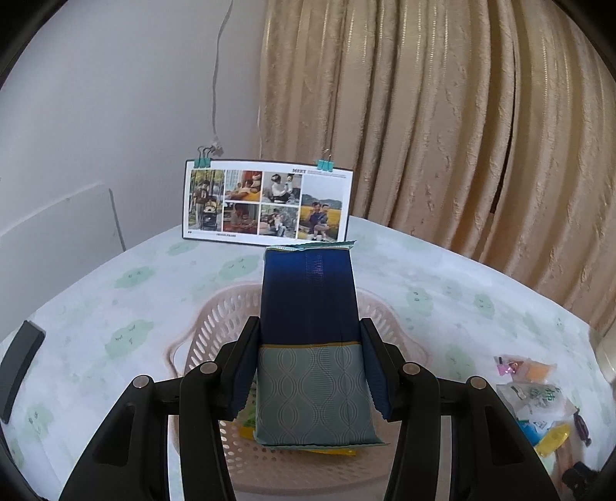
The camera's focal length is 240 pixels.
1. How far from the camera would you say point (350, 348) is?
10 cm.
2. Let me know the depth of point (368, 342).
9 cm.
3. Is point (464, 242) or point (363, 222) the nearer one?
Point (363, 222).
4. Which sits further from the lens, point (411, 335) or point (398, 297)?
Point (398, 297).
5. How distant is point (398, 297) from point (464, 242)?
60 cm.
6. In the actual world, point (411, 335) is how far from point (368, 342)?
21 cm.
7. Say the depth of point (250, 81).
83 cm.
